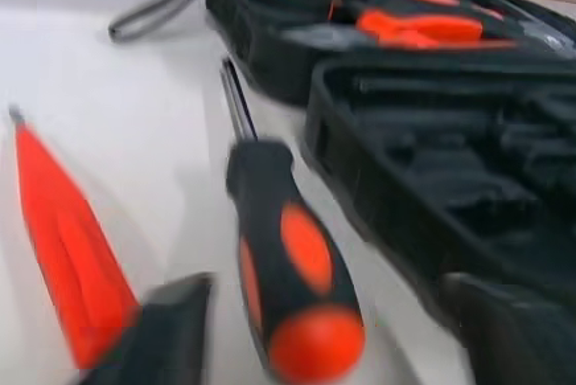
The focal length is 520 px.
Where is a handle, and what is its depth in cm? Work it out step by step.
Location: (295, 275)
Edges: (239, 274), (336, 246)
Span in pixels = √((336 - 239)² + (274 - 246)²) = 101 px
True span ≈ 2.6 cm
Depth = focal length · true span / span in pixels = 520 · 2.6 / 101 = 13.4 cm
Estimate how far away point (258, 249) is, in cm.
13.5
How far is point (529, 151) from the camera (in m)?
0.21
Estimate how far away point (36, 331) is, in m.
0.12
